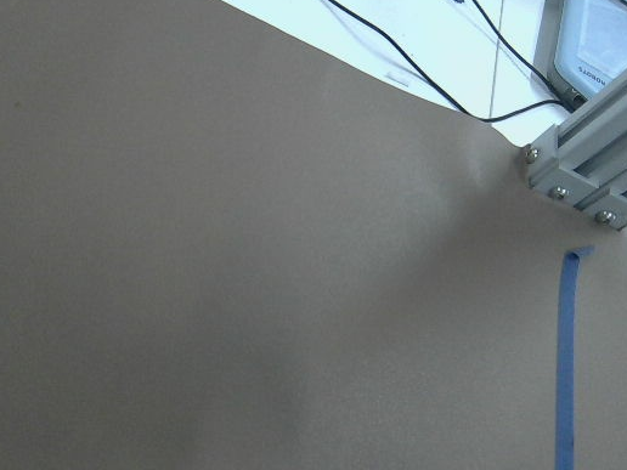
Compare the depth of the spot at pixel <61, 170> and the spot at pixel <49, 337>. Which is farther?
=> spot at pixel <61, 170>
How far is the spot at pixel <334, 349> from me, looking through this camera? In m, please. Digits only.
=> 0.239
Depth to the spot at pixel <568, 366>, please. In m, please. Digits only.
=> 0.281
Camera-to-spot at pixel <252, 204> range? In m, please. Digits only.
=> 0.257
